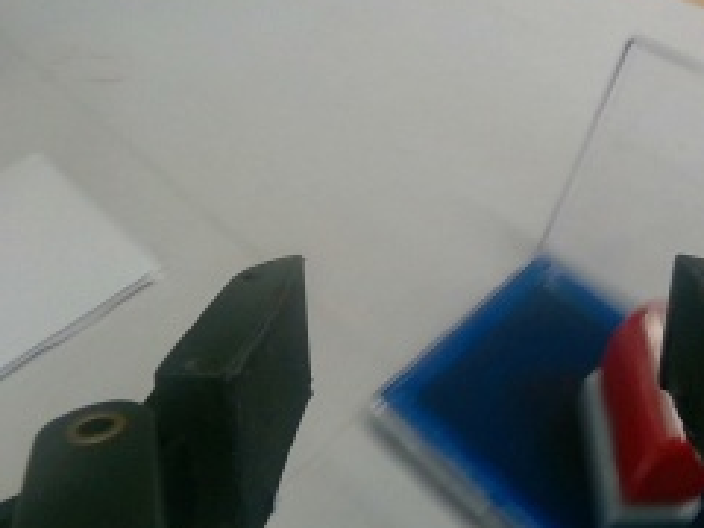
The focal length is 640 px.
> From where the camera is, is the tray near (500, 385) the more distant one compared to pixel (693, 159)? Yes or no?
no
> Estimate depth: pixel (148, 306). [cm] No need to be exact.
26 centimetres
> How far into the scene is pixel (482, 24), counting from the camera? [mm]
364 millimetres
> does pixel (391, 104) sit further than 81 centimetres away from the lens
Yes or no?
no
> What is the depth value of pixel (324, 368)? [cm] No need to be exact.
23 centimetres
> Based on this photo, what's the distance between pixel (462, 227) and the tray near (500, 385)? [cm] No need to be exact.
8 centimetres
